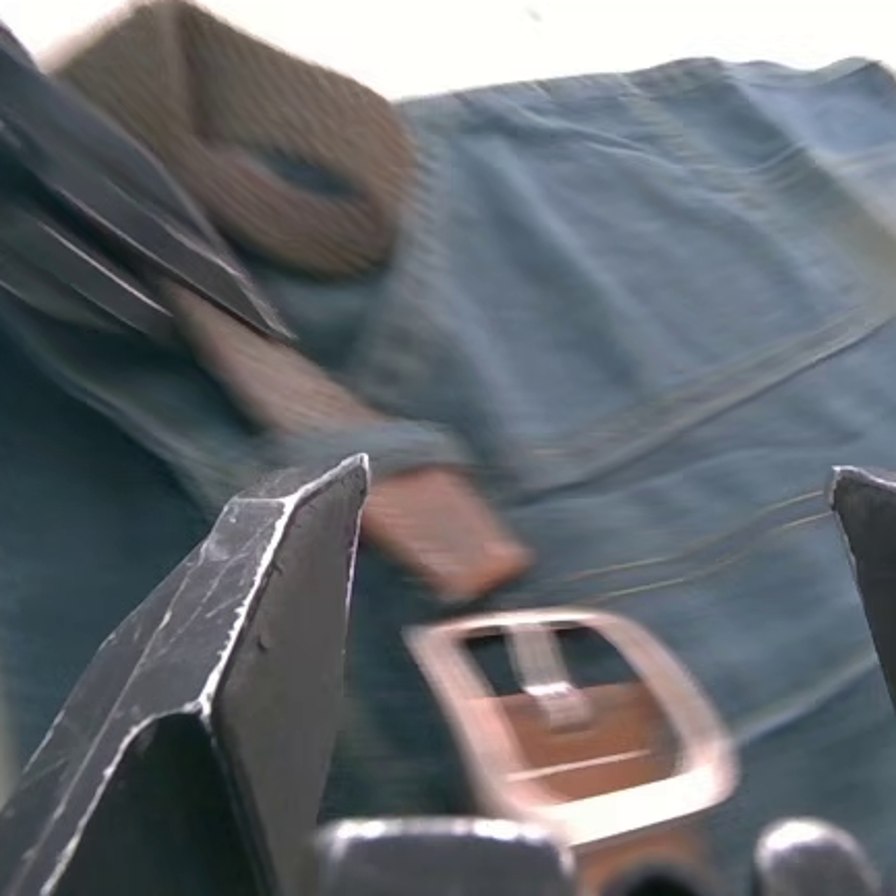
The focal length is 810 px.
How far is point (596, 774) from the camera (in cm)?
12.6
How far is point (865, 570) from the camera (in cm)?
9.9
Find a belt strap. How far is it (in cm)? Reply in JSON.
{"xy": [193, 87], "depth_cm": 17.7}
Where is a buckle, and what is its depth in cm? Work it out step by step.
Location: (704, 777)
Endpoints: (532, 610), (632, 833)
Size in pixels = √((632 − 532)² + (833 − 610)²) = 244 px
Actual size ≈ 4.2 cm
Distance from the camera = focal length × actual size ÷ size in pixels = 810 × 4.2 ÷ 244 = 13.9 cm
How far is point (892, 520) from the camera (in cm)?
9.2
